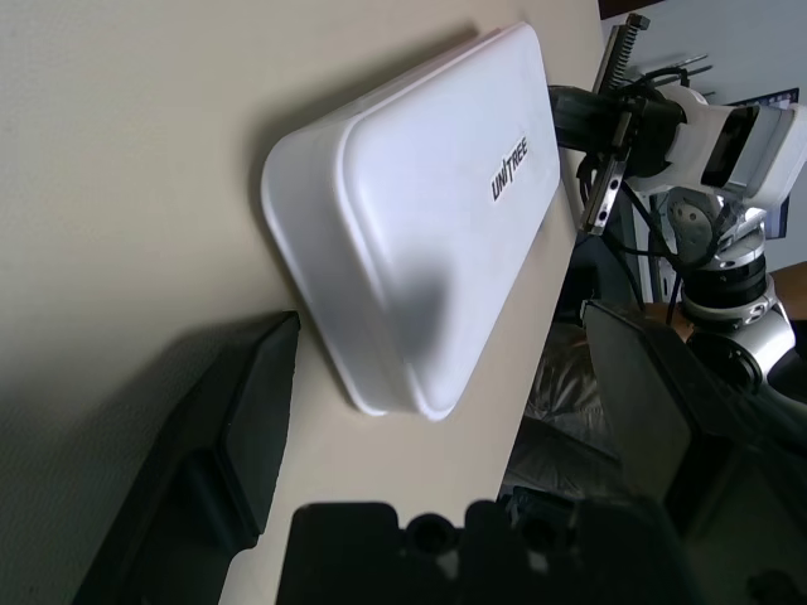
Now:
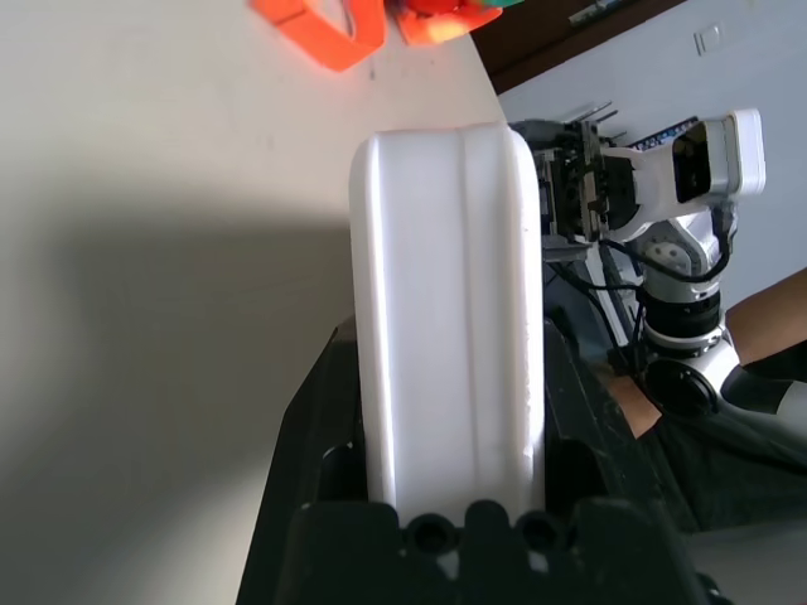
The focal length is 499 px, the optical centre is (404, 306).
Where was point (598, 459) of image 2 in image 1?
on the gripper
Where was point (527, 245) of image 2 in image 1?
moved
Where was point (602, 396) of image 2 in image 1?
on the gripper
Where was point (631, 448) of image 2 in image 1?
on the gripper
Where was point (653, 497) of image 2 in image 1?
on the gripper
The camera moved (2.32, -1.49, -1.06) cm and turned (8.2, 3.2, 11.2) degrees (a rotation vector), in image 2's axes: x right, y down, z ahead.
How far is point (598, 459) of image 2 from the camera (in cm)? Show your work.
In image 1: it moves with the camera, so can't triangulate
Depth by eye ≈ 7.4 cm
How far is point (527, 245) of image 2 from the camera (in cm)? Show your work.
In image 1: it moved, so can't triangulate
Depth by eye ≈ 7.5 cm
